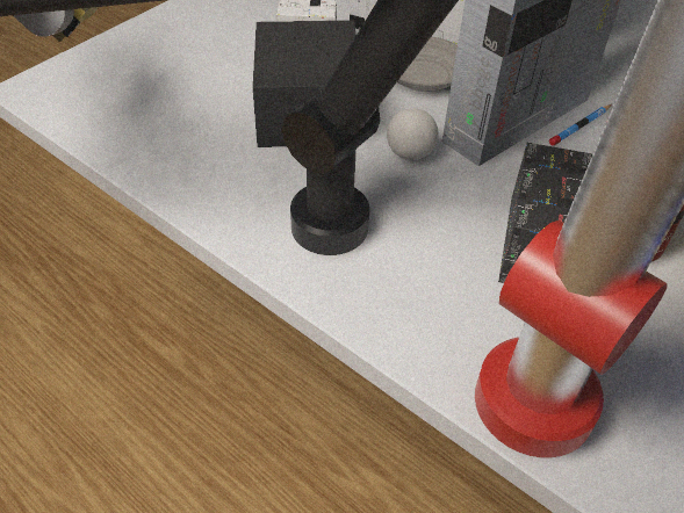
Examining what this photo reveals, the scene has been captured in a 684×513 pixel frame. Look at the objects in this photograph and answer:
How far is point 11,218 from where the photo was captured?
198.0 cm

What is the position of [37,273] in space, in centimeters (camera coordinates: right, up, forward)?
(-81.7, -4.5, 184.6)

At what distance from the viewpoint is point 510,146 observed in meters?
0.81

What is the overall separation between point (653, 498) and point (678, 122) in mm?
313

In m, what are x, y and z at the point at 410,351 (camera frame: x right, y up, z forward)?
(0.060, -0.083, 0.617)

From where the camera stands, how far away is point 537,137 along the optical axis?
0.82 m

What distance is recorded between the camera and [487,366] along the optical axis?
56.7 centimetres

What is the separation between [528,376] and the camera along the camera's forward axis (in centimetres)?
52.0

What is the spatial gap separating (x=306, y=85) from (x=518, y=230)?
0.915 ft

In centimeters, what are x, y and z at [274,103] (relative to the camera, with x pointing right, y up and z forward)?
(-7.3, 16.6, 75.4)

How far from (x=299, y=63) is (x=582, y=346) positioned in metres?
0.46

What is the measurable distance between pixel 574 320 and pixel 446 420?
17.4 cm

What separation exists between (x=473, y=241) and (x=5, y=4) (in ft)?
1.52

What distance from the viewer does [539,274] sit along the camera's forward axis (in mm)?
456

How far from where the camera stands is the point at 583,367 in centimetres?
49.5

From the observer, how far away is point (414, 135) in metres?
0.75

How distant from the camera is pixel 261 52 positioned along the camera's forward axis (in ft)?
2.56
